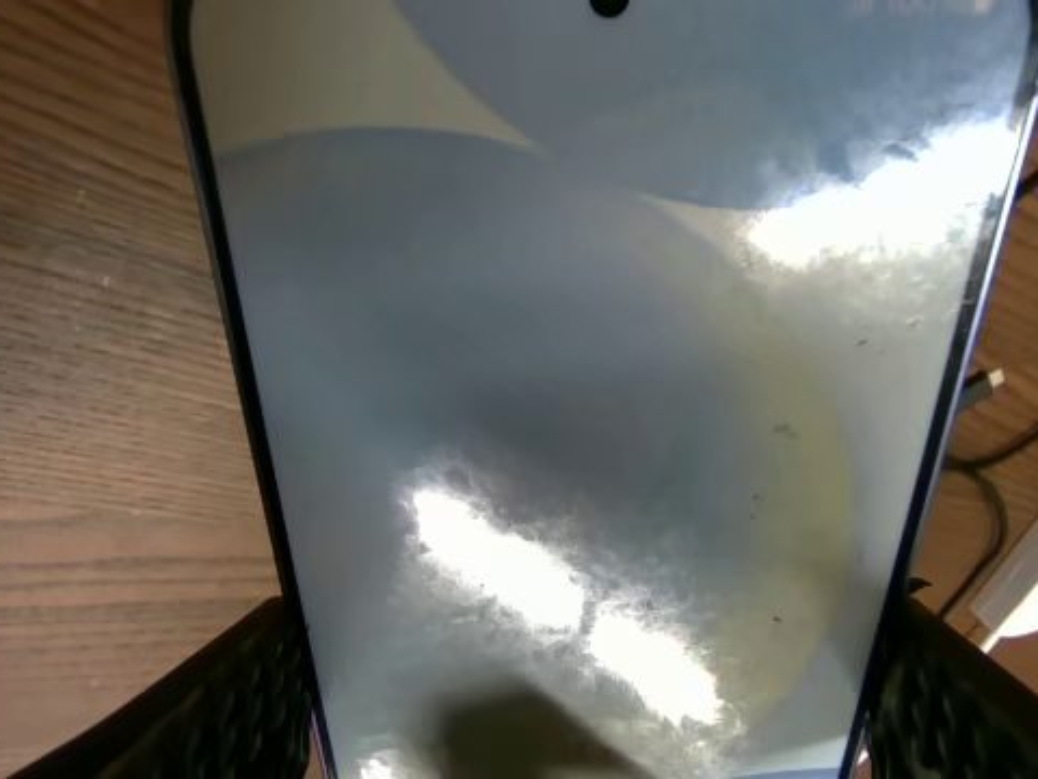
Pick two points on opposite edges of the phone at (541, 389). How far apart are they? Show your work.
True size ≈ 7.5 cm
Edge pixels: (241, 389), (956, 389)
Size in the image = 956 - 241 = 715 px
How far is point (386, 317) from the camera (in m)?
0.070
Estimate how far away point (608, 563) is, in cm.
8.3
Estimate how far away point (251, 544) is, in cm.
24.5
